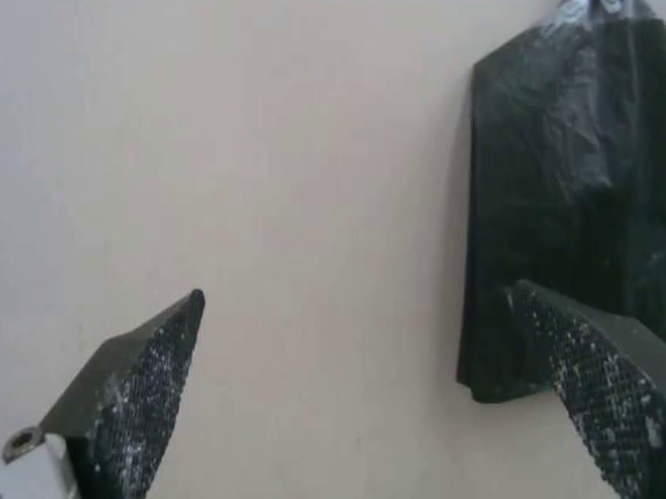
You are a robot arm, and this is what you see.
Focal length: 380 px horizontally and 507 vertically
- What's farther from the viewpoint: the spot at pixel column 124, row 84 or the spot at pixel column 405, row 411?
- The spot at pixel column 405, row 411
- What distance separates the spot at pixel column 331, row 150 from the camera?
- 448 millimeters
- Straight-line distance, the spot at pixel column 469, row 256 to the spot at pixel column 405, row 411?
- 176 millimeters
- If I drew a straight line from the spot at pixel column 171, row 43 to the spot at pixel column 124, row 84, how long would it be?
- 64 millimeters
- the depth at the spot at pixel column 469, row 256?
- 436 millimeters
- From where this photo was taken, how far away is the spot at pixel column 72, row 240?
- 449 millimeters
